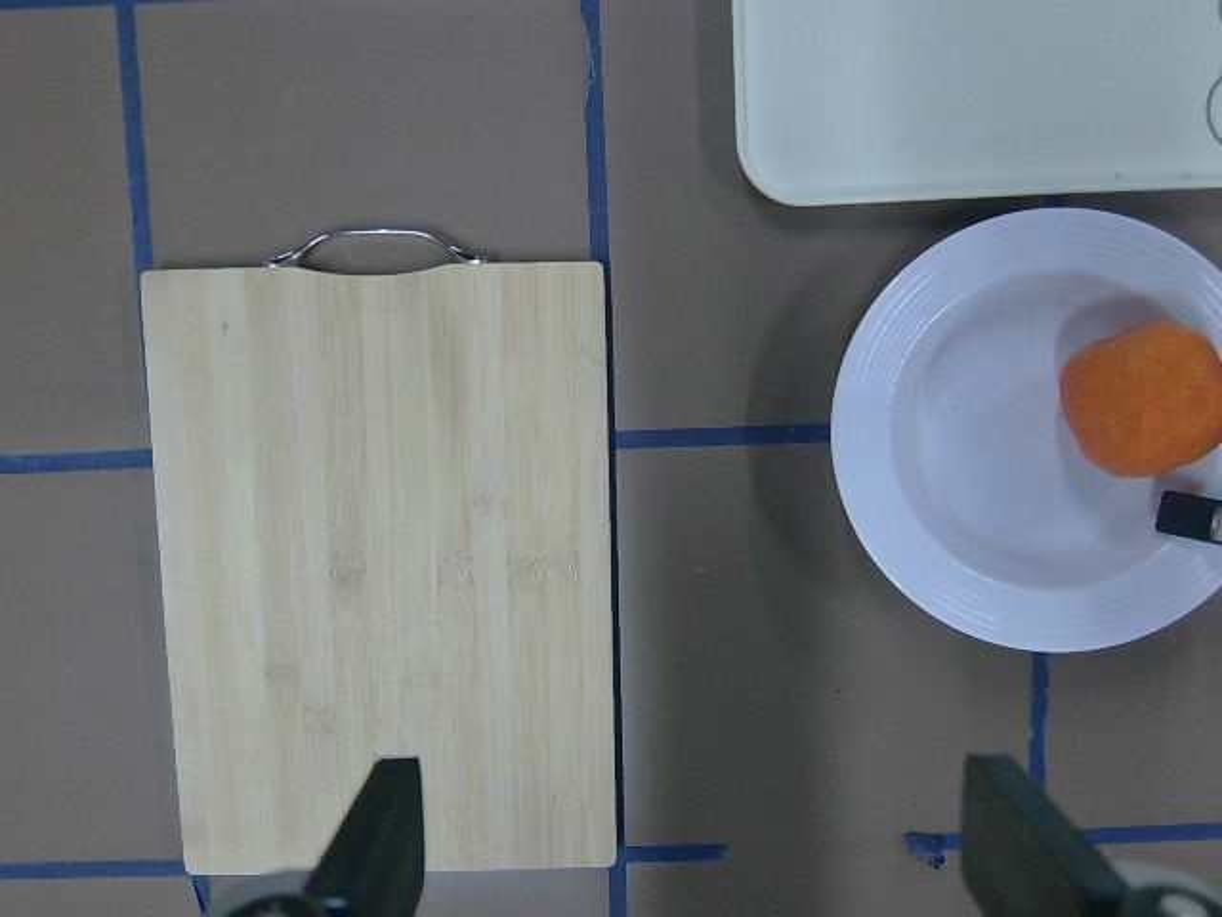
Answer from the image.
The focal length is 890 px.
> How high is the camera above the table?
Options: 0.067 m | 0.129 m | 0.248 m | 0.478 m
0.478 m
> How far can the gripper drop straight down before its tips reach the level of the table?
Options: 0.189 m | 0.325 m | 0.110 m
0.325 m
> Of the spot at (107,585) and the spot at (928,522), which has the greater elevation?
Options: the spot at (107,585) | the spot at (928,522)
the spot at (928,522)
